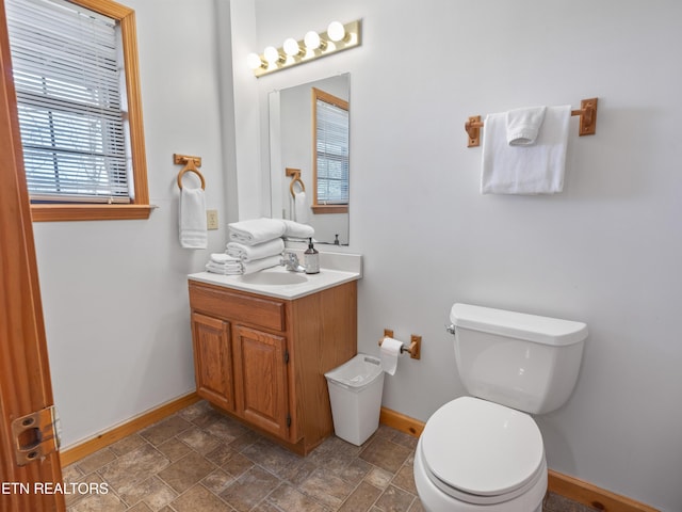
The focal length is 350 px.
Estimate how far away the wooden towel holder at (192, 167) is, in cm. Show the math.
Opposite edges: (179, 154), (179, 189)
Real size ≈ 20.6 cm
Size in the image = 189 - 154 = 35 px
Distance = focal length * real size / size in the image = 350 * 20.6 / 35 = 206.0 cm
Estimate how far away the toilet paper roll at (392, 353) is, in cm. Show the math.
Opposite edges: (395, 339), (385, 372)
Real size ≈ 17.9 cm
Size in the image = sqrt((395 - 385)^2 + (372 - 339)^2) = 34 px
Distance = focal length * real size / size in the image = 350 * 17.9 / 34 = 184.3 cm
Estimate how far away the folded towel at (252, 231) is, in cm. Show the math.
Opposite edges: (229, 235), (285, 228)
Real size ≈ 31.9 cm
Size in the image = sqrt((285 - 229)^2 + (235 - 228)^2) = 56 px
Distance = focal length * real size / size in the image = 350 * 31.9 / 56 = 199.4 cm
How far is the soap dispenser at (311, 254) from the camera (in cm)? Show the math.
Opposite edges: (311, 238), (311, 274)
Real size ≈ 20.5 cm
Size in the image = 274 - 238 = 36 px
Distance = focal length * real size / size in the image = 350 * 20.5 / 36 = 199.3 cm
